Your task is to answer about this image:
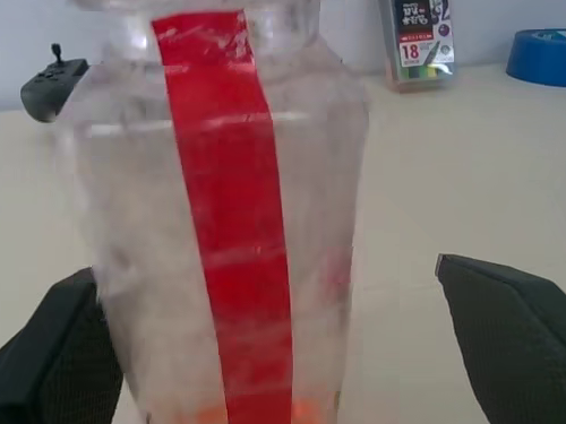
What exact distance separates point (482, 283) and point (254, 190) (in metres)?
0.050

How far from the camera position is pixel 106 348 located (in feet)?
0.243

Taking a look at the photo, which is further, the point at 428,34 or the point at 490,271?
the point at 428,34

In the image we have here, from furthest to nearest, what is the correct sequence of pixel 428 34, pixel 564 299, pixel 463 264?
pixel 428 34
pixel 463 264
pixel 564 299

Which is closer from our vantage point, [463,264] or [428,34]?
[463,264]

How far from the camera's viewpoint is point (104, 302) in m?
0.073

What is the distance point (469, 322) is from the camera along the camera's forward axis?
0.091 m

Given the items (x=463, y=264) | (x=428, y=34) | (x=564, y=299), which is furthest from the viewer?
(x=428, y=34)

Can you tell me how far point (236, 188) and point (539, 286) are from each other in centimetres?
5.4

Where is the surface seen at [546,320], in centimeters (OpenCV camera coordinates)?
(4.0, 1.6, 6.9)

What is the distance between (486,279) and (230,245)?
5.0cm

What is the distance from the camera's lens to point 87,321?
6.9cm

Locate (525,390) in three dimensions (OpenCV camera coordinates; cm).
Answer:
(3.8, 2.8, 7.2)

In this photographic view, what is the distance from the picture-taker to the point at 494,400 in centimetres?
8.0

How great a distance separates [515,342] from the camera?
0.244ft

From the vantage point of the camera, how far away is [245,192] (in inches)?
2.49

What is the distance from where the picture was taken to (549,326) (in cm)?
6.8

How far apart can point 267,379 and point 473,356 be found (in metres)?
0.043

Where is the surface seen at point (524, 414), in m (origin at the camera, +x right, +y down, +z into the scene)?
(0.038, 0.032, 0.072)

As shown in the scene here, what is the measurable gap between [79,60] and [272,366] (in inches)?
17.27

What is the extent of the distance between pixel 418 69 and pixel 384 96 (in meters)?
0.046

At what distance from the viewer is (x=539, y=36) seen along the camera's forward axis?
571 millimetres
